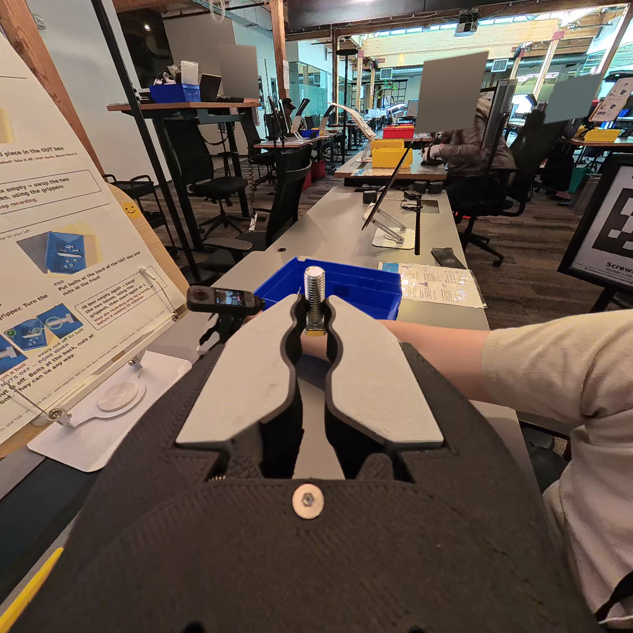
greater camera distance (the spot at pixel <588, 182>, the spot at pixel <549, 571>): the spot at pixel <588, 182>
the spot at pixel <563, 245> range from camera: 2.59 m
the spot at pixel <487, 488> depth (from camera): 0.06 m
distance camera to the spot at pixel <605, 409>: 0.28 m
more distant of the spot at pixel <505, 35> / the spot at pixel <148, 455>: the spot at pixel <505, 35>
straight-line distance the spot at pixel <487, 488> to the spot at pixel <505, 35>: 8.04 m
